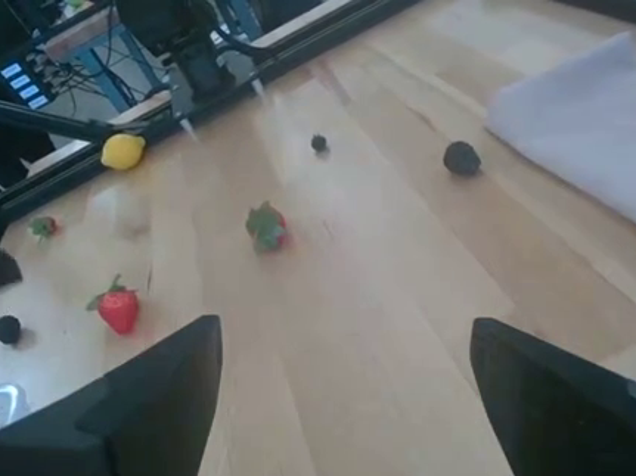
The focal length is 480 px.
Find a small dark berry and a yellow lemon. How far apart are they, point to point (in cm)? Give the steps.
Small dark berry: at (6, 326), depth ≈ 44.8 cm
Yellow lemon: at (121, 156), depth ≈ 61.6 cm
Gap in the image plane ≈ 20.2 cm
Depth gap = 61.6 - 44.8 = 16.8 cm
Total distance = sqrt(gap in the image plane^2 + depth gap^2) = sqrt(20.2^2 + 16.8^2) = 26.3 cm
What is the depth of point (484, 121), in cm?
40.6
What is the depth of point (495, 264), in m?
0.30
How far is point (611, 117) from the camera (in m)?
0.34
